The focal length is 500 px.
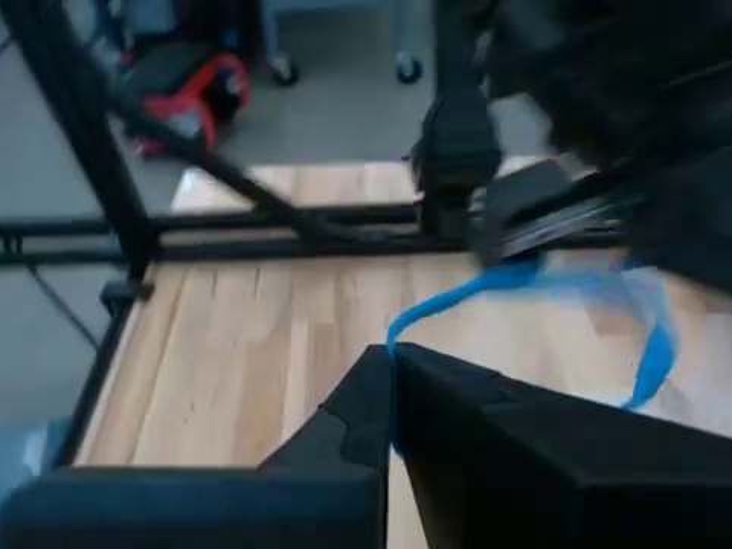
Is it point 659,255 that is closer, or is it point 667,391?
point 659,255

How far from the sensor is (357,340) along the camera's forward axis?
19.99 inches

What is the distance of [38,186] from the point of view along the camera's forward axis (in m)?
1.902

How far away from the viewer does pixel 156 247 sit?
0.587 meters

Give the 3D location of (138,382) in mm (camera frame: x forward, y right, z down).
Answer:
(479, -228, 107)

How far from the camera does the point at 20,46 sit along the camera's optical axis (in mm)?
388

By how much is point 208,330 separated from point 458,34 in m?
0.370

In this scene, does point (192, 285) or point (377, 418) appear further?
point (192, 285)

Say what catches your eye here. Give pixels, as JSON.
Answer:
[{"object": "blue rubber band", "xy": [539, 311]}]

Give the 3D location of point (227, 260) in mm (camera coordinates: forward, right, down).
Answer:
(590, -168, -17)

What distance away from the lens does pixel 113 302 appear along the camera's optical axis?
0.547 meters

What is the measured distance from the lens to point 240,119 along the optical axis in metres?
2.125

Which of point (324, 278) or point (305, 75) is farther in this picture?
point (305, 75)

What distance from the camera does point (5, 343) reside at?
1402 millimetres

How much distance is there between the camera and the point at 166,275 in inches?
22.71

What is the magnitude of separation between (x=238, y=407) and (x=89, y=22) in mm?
3084

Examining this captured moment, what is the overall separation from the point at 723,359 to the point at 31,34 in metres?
0.677

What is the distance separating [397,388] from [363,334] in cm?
43.3
